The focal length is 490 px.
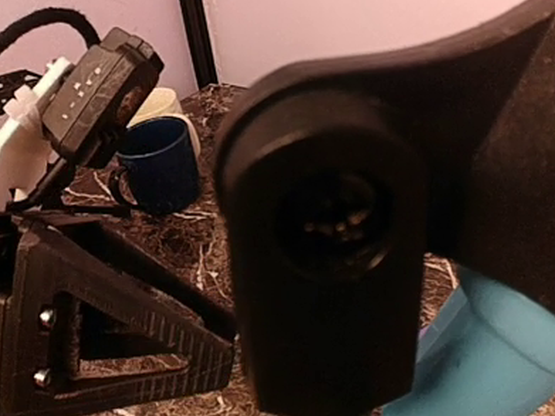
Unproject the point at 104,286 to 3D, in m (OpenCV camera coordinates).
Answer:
(-0.055, 0.025, 0.146)

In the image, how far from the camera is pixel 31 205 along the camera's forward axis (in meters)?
0.178

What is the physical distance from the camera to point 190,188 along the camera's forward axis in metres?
0.555

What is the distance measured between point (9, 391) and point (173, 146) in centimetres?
40.0

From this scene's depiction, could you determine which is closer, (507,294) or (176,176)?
(507,294)

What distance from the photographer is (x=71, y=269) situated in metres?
0.141

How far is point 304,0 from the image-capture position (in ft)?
2.206

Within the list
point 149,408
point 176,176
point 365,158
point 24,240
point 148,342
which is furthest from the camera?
point 176,176

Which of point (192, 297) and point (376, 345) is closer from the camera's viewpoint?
point (376, 345)

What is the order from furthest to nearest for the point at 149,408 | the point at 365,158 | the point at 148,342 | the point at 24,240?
the point at 149,408
the point at 148,342
the point at 24,240
the point at 365,158

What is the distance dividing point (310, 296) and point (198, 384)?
0.121 metres

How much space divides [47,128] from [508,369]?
0.168m

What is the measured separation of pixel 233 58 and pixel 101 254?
69.4cm

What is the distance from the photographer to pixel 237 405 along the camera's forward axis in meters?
0.346

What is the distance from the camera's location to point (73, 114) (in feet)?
0.545

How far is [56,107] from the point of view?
167 mm

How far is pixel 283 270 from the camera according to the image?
5.2 cm

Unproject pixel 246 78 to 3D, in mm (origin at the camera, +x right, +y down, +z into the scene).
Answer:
(-57, -229, 845)

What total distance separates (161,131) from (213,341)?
0.438 metres

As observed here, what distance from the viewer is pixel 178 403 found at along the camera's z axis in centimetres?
35.4

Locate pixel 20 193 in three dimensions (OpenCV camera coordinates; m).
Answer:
(-0.102, -0.005, 0.175)

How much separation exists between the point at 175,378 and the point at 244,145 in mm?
129

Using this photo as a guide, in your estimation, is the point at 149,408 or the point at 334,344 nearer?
the point at 334,344
